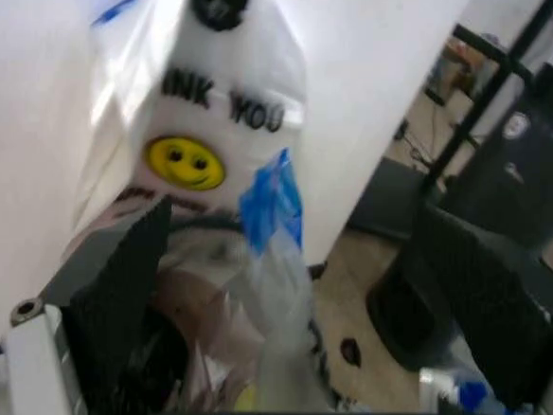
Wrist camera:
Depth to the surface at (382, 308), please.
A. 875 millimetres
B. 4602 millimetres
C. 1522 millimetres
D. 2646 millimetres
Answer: A
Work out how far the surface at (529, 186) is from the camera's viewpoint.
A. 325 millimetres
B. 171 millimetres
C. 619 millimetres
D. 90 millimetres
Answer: C
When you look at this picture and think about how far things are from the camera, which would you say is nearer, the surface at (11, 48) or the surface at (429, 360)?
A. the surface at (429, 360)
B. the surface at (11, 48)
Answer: B
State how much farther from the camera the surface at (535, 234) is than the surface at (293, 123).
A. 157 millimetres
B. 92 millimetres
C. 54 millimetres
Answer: A
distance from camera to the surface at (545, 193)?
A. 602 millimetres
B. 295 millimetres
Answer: A
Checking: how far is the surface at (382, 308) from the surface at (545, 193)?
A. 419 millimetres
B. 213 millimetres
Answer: A
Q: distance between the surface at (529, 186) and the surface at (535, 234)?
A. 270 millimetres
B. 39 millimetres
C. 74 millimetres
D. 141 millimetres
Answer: C
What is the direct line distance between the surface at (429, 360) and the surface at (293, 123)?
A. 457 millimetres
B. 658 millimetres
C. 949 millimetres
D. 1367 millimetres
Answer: B
